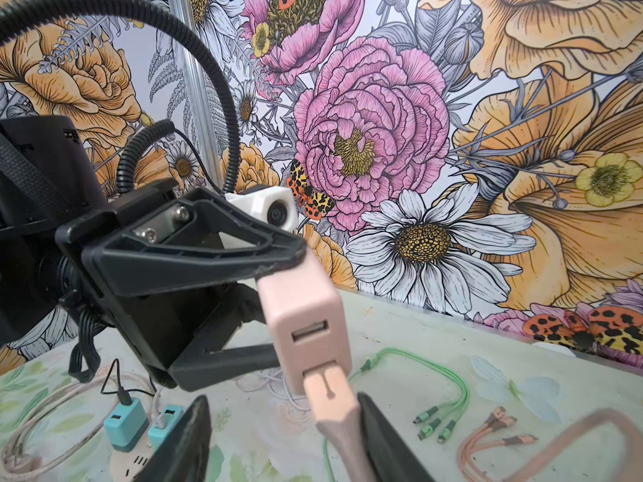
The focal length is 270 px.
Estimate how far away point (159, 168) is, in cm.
78.4
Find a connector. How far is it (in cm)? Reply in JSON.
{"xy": [329, 397], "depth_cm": 8.8}
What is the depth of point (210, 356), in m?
0.139
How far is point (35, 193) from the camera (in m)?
0.147
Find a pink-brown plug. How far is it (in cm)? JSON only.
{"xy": [300, 317], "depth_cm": 8.8}
